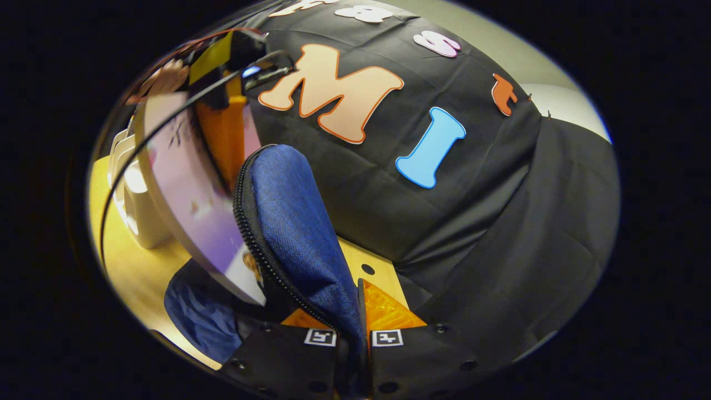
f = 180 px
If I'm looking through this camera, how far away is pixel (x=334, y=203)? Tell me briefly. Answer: It's 55.3 centimeters away.
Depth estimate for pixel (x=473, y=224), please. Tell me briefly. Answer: It's 60.4 centimeters away.
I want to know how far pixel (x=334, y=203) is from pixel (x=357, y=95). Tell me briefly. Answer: Close to 37.8 centimeters.
